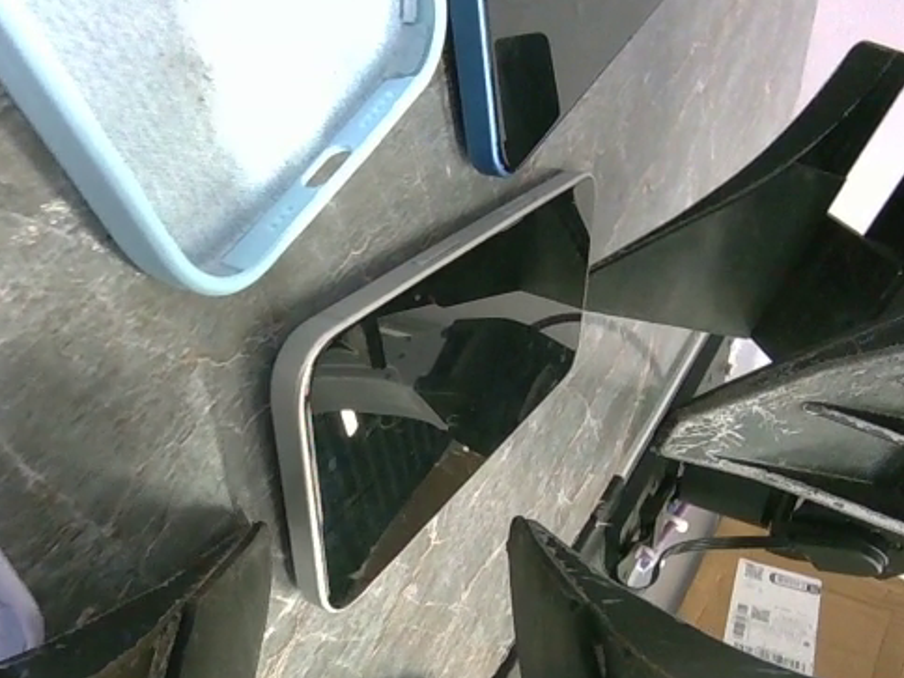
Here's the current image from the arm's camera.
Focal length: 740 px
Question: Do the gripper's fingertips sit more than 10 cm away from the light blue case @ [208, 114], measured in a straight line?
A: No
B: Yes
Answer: A

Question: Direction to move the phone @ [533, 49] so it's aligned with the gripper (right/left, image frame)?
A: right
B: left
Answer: B

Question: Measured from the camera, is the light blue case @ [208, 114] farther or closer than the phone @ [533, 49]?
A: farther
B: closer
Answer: B

